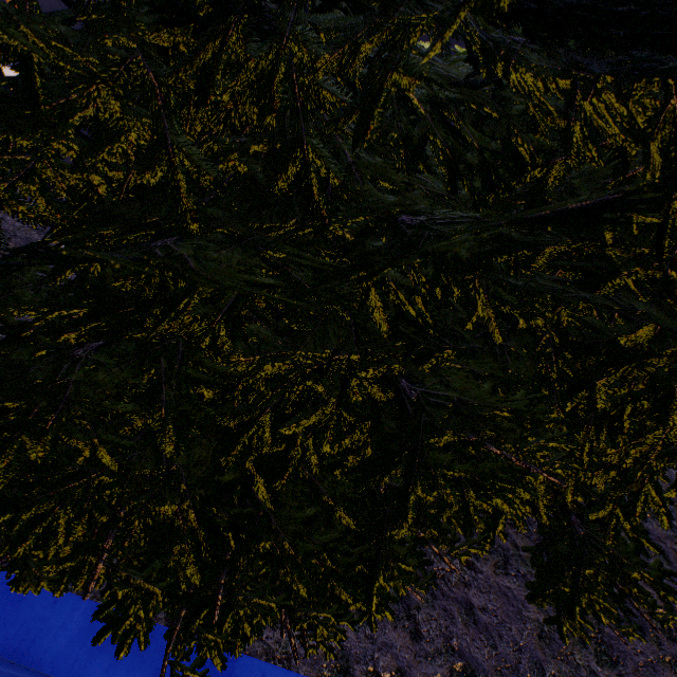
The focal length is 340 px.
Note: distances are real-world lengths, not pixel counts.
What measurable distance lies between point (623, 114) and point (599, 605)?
3393 mm

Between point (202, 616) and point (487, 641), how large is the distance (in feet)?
10.9

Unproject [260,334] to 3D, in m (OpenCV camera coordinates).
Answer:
(-0.38, -0.02, 1.67)

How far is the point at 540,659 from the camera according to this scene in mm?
3406

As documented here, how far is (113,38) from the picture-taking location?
3.74 ft

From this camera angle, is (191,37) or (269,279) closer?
(269,279)

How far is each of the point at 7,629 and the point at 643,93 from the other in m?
5.89

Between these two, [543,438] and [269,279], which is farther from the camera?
[543,438]

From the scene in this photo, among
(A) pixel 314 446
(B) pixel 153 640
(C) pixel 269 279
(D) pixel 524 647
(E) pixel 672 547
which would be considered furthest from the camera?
(E) pixel 672 547

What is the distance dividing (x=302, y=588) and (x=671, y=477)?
6.36 meters

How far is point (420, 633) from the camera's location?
11.1ft

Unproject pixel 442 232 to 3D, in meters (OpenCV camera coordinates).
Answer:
(0.27, -0.27, 0.87)

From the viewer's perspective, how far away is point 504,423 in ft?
4.29

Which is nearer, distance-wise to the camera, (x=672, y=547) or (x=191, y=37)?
(x=191, y=37)

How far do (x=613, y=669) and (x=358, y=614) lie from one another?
2.67m

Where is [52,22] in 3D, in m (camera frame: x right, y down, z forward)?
(-0.95, -1.04, 1.12)

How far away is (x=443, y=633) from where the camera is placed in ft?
11.2

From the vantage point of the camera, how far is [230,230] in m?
1.14

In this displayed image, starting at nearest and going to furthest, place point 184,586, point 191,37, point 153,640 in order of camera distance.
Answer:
point 191,37 < point 184,586 < point 153,640

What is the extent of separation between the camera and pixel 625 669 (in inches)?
136

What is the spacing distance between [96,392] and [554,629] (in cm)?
489

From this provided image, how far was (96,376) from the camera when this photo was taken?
1.29 meters

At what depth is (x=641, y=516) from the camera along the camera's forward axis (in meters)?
2.81
